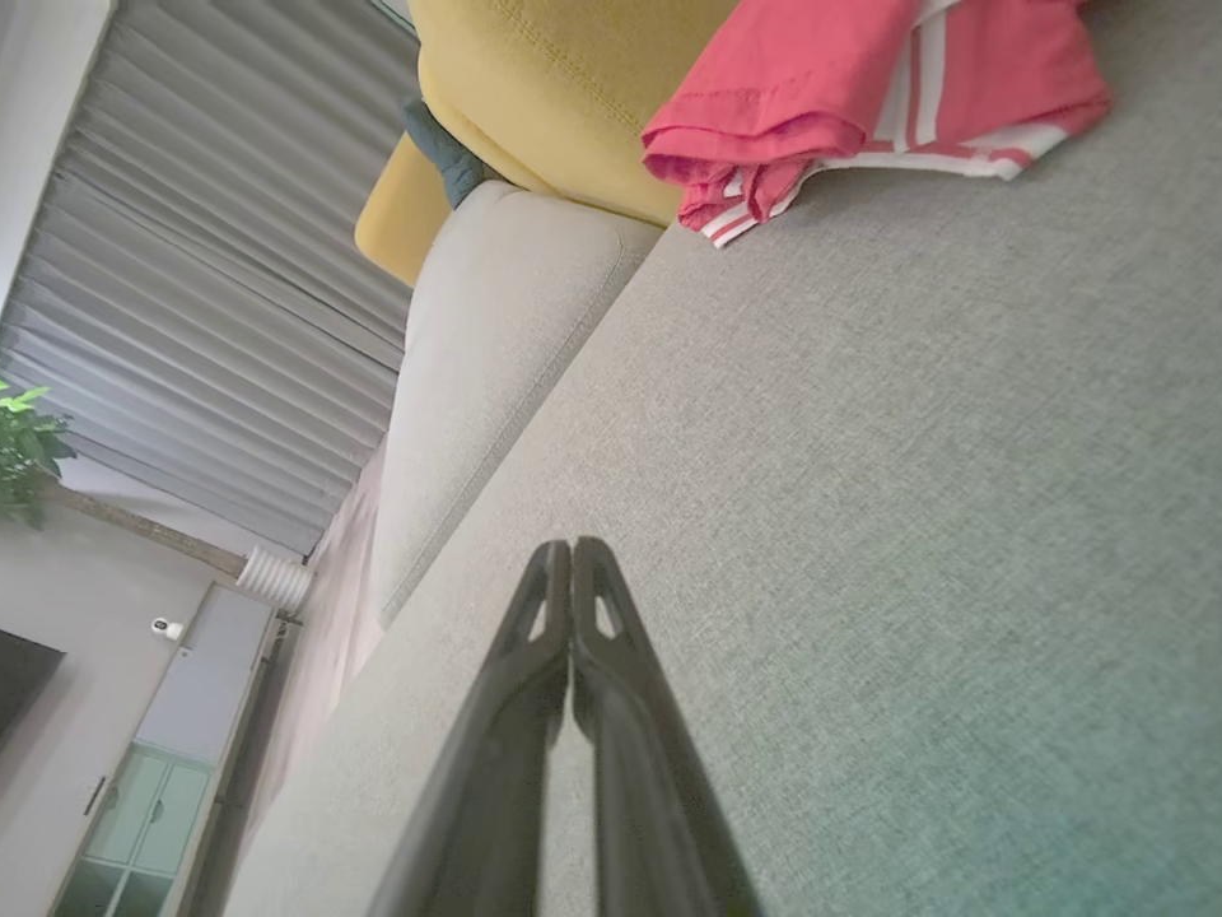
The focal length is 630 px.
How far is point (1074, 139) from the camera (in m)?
0.164
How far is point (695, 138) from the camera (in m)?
0.233
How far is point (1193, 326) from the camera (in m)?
0.124
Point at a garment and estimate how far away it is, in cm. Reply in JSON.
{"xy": [870, 88], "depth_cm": 17.1}
